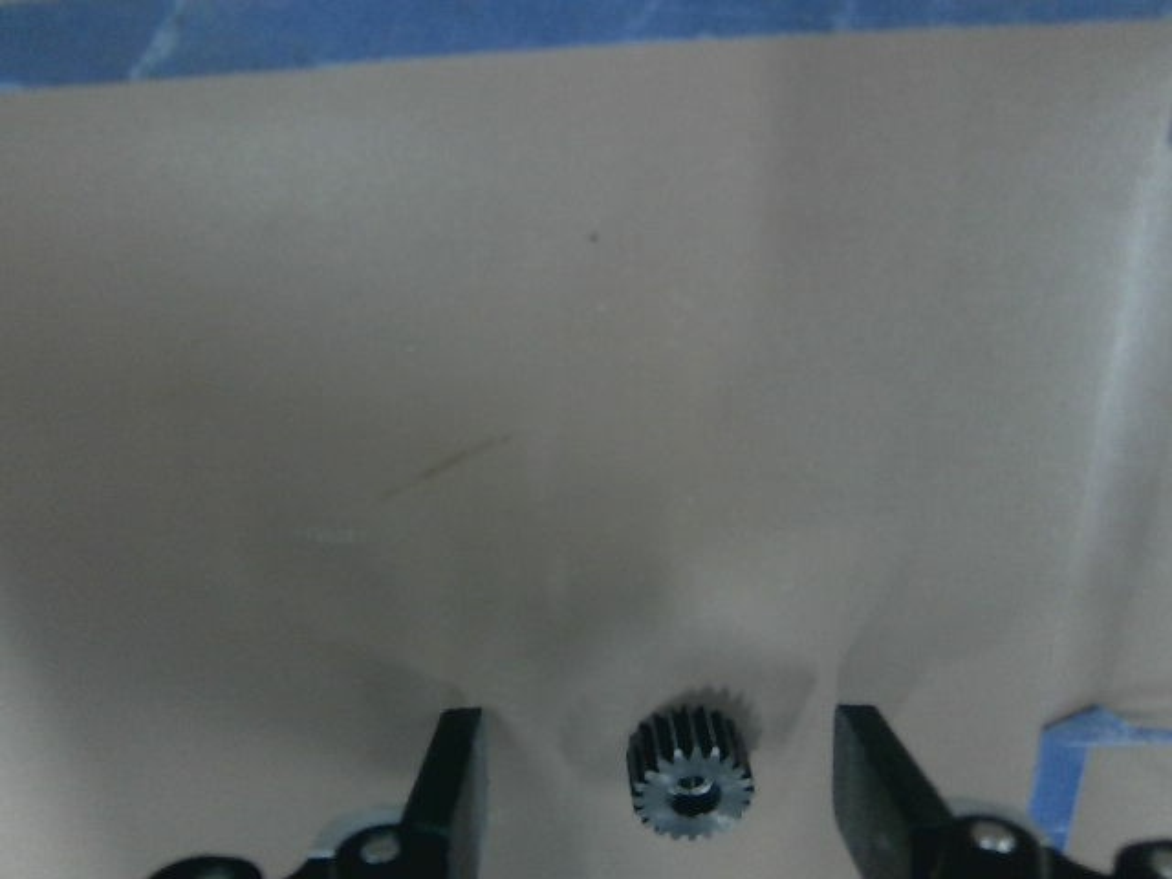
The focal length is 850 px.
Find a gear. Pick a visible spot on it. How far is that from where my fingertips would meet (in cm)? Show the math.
Where the fingertips would meet: pixel (656, 747), depth ≈ 16.0 cm
Gear: pixel (689, 773), depth ≈ 14.6 cm
Forward = object depth − fingertip depth = 14.6 − 16.0 = -1.4 cm
Right of the fingertips ≈ 0.4 cm
Down from the fingertips ≈ -0.1 cm
Total distance = √(forward² + right² + down²) = √((-1.4)² + 0.4² + (-0.1)²) = 1.5 cm
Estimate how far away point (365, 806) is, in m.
0.159
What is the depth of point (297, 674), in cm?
14.6
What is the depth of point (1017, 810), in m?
0.169
